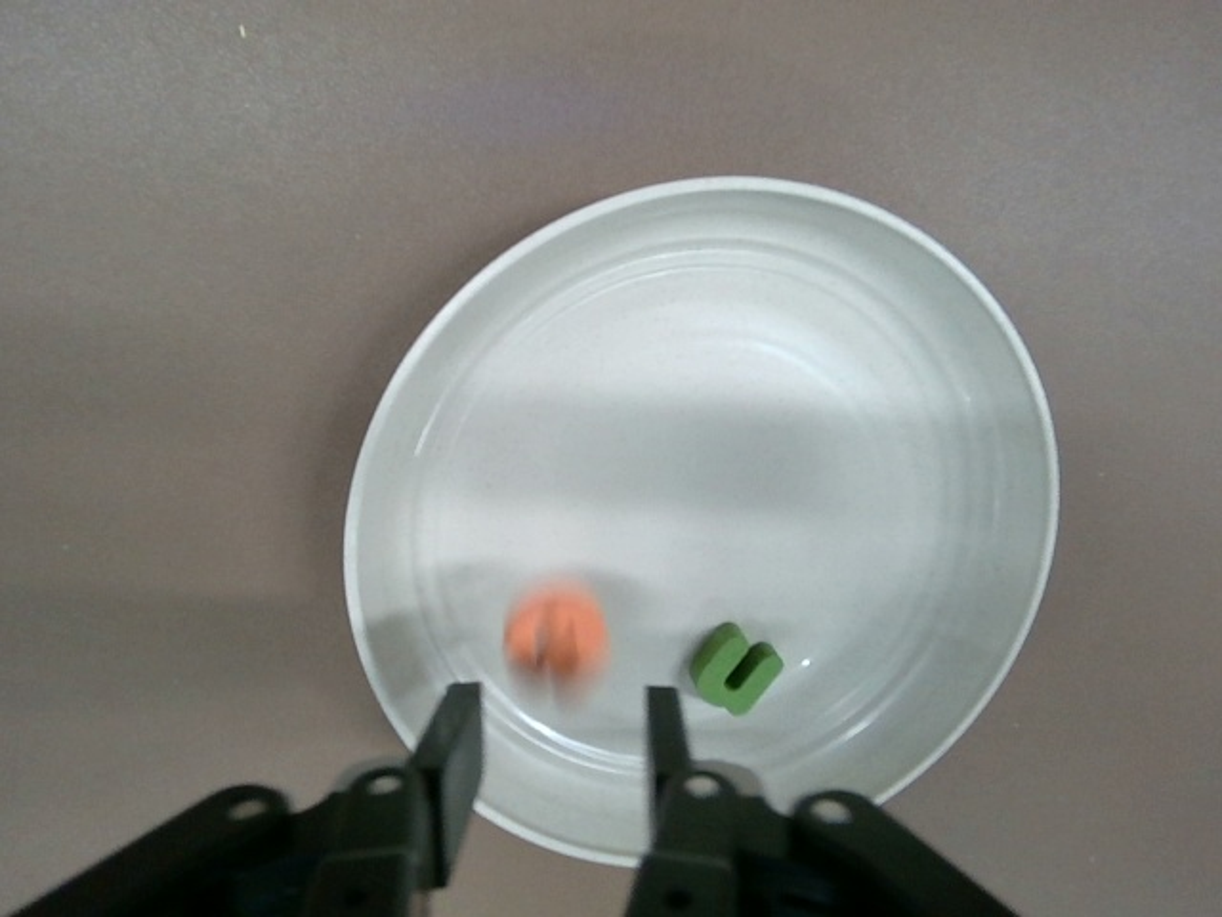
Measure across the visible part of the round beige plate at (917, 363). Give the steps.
Real size ~ 19.4 cm
Opposite edges: (348, 601), (1051, 421)
Size in the image = sqrt((1051 - 348)**2 + (601 - 421)**2) = 726 px
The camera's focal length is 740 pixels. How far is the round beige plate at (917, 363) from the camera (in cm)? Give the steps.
Distance from the camera = focal length * real size / size in the image = 740 * 19.4 / 726 = 19.8 cm
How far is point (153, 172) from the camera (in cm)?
18.0
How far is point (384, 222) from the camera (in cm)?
19.0
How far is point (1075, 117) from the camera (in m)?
0.21
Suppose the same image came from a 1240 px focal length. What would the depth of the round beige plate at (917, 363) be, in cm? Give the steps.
Distance from the camera = focal length * real size / size in the image = 1240 * 19.4 / 726 = 33.1 cm
